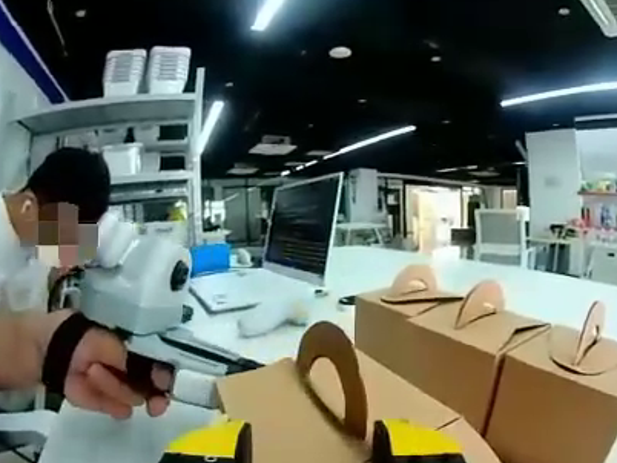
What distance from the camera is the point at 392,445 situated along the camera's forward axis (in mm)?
80

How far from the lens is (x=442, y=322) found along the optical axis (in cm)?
23.7

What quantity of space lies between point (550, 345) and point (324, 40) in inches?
126.46

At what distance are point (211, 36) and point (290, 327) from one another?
9.907 ft

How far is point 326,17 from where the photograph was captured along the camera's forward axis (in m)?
2.341

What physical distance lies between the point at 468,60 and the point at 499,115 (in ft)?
5.199

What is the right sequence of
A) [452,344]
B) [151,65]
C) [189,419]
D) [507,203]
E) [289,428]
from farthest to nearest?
1. [507,203]
2. [151,65]
3. [189,419]
4. [452,344]
5. [289,428]

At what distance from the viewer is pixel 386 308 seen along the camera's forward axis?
29.5 centimetres

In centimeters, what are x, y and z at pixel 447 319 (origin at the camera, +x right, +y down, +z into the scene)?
(11.5, 7.1, 24.3)

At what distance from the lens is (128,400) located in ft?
0.578

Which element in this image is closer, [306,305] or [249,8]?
[306,305]

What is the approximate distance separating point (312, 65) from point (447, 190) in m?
3.227

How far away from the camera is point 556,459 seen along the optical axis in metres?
0.114

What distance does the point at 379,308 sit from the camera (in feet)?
0.998

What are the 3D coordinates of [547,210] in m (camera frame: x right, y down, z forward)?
(3.473, -0.427, 3.808)

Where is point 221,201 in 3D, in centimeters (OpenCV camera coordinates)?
(-153.1, -55.3, 560.6)

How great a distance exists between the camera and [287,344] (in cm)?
41.3

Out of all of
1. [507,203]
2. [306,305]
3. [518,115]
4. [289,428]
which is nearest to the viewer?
[289,428]

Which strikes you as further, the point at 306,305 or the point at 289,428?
the point at 306,305

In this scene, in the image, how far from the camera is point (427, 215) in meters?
5.209

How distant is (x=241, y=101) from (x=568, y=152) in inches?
184.44

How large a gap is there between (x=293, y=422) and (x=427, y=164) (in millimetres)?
5658
